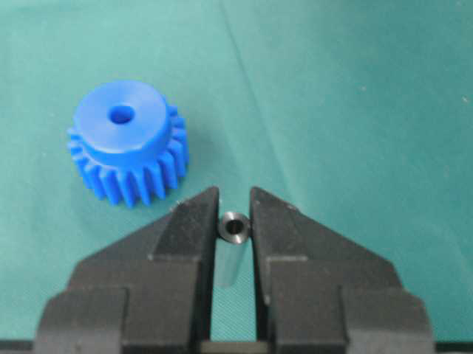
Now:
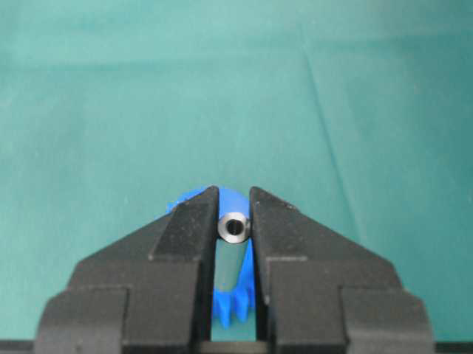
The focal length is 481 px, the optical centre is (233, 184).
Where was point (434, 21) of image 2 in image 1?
out of view
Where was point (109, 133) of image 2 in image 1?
[34, 61]
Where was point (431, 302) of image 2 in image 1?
[330, 172]
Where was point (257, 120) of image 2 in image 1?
[173, 41]
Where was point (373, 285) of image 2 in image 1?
on the gripper
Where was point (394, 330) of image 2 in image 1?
on the gripper
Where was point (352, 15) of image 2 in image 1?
out of view
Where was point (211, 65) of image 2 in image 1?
out of view
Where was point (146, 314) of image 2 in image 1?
on the gripper
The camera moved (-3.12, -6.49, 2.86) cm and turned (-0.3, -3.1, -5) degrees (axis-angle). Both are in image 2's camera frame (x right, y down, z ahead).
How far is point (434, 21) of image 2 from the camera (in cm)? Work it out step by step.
In image 1: out of view, so can't triangulate
Estimated depth ≈ 37.1 cm
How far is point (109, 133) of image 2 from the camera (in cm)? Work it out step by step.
In image 1: (34, 61)
Lens distortion: small
With the camera's turn undone = (34, 61) rotated by (0.3, 3.1, 5) degrees = (75, 45)
Disparity in y = 45 − 133 = -88 px
Pixels from centre = 45 − 184 = -139 px
Depth = (focal length × move down − pixels from centre × move ahead) / disparity = (481 × (-6.49) − (-139) × 2.86) / (-88) = (-3121.69 − (-397.54)) / (-88) = -2724.15 / (-88) = 31.0 cm
